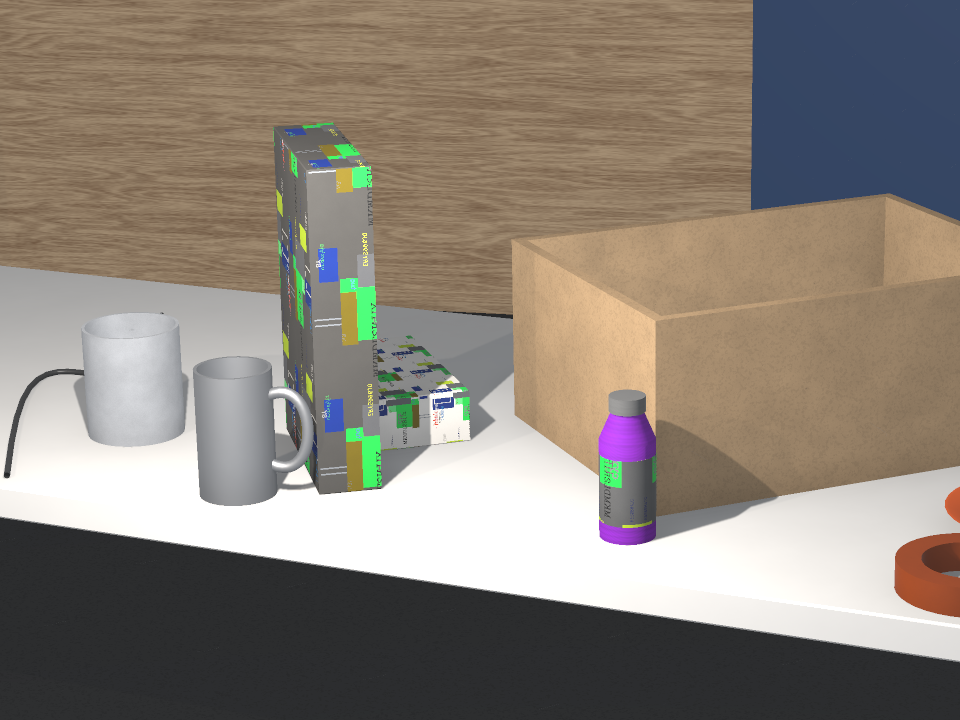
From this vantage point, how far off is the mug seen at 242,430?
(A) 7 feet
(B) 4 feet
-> (A) 7 feet
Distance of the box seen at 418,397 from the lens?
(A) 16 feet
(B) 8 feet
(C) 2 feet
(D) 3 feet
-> (B) 8 feet
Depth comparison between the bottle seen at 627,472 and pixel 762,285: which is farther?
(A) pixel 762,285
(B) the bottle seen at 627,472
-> (A) pixel 762,285
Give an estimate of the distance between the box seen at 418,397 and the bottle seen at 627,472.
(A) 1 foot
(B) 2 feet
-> (A) 1 foot
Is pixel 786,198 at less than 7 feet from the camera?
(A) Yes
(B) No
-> (B) No
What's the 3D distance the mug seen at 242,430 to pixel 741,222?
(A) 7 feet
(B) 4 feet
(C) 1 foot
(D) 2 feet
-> (D) 2 feet
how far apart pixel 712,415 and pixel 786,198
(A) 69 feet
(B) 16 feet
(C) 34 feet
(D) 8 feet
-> (D) 8 feet
